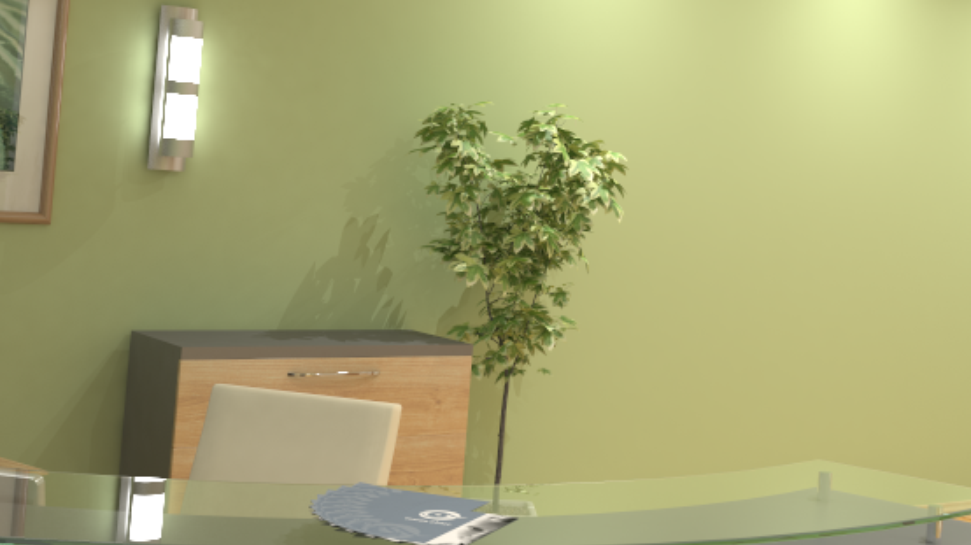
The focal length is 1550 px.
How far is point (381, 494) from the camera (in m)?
2.190
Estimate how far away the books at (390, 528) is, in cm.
211.4
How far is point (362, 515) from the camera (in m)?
2.154
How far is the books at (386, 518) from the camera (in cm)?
212.6
